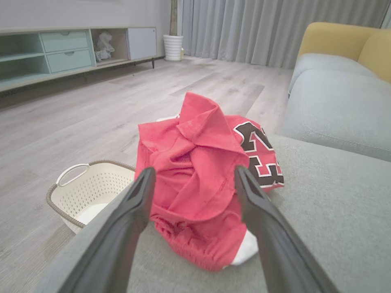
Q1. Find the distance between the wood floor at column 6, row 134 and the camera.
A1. Approximately 3.6 ft

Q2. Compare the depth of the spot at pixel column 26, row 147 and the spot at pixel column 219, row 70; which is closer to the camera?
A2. The spot at pixel column 26, row 147

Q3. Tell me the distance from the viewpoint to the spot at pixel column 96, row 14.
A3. Approximately 7.1 ft

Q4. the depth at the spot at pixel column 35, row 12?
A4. Approximately 5.4 ft

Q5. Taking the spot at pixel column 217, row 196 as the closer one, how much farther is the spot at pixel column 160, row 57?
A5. Approximately 10.3 ft

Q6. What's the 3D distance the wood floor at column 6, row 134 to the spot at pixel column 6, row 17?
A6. Approximately 3.6 ft

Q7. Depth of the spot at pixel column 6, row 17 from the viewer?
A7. Approximately 4.8 ft

